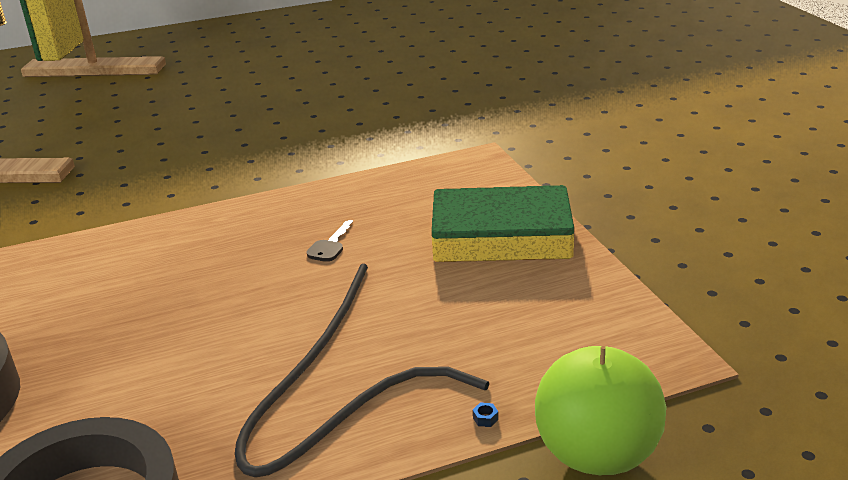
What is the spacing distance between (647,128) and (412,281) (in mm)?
322

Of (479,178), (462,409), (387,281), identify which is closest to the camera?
(462,409)

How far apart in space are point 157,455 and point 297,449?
0.075 m

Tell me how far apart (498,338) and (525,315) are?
31 millimetres

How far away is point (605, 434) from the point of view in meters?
0.458

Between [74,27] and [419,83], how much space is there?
385 mm

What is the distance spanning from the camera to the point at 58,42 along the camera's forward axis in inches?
38.69

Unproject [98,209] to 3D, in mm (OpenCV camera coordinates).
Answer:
(-275, -26, 785)

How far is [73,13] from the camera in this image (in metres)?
1.016

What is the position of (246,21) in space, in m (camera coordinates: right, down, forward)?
(-0.229, -0.282, 1.199)

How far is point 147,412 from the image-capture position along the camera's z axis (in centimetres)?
55.7

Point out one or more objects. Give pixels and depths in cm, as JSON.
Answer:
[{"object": "nut", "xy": [485, 410], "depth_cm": 53.8}]

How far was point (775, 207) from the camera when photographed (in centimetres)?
72.6

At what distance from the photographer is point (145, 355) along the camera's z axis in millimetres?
605

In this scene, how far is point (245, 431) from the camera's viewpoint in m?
0.530

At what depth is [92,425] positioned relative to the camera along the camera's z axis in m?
0.514

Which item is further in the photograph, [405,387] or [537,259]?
[537,259]

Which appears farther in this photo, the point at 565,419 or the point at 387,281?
the point at 387,281
